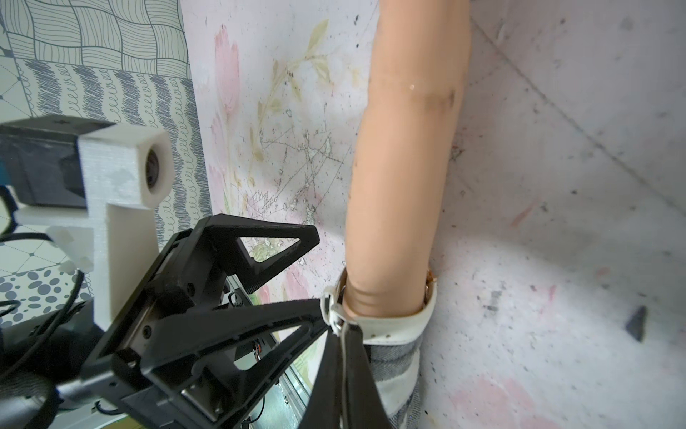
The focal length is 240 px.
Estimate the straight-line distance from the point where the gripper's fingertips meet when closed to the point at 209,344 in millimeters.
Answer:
57

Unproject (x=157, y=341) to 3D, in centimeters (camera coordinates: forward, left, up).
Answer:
(10.2, 7.8, -5.2)

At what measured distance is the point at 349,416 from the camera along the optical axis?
0.194 feet

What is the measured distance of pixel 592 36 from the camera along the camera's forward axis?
0.255ft

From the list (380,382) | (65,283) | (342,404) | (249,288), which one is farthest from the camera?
(65,283)

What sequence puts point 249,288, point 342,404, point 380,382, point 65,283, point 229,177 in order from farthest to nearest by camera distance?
point 65,283
point 229,177
point 249,288
point 380,382
point 342,404

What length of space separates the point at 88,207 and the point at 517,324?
0.623 feet

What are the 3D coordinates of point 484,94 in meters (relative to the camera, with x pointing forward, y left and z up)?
(0.104, -0.063, 0.047)

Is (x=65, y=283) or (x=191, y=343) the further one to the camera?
(x=65, y=283)

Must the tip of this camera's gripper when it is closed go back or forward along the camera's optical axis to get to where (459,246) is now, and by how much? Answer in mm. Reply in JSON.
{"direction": "forward", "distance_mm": 30}

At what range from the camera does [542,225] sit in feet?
0.317

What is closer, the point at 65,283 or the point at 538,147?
the point at 538,147

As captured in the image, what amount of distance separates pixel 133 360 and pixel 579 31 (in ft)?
0.689

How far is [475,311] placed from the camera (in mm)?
125

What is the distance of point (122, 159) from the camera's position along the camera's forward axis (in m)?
0.094

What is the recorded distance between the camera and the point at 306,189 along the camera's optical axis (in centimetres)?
23.4

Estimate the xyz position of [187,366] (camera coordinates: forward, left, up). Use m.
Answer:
(0.102, 0.065, -0.062)

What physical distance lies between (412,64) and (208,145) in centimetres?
54.4

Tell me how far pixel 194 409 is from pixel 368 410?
9.1cm

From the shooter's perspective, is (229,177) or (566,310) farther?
(229,177)

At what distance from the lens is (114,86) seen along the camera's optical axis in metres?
0.480

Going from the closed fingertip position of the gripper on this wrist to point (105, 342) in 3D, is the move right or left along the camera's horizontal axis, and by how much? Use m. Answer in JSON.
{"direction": "left", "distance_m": 0.103}

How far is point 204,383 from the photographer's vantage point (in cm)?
11.0

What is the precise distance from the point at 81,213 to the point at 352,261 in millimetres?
113

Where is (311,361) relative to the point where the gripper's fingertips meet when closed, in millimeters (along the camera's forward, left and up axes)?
(202, 36, -125)

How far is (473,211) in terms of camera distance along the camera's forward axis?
117 mm

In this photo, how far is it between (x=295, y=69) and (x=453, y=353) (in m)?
0.231
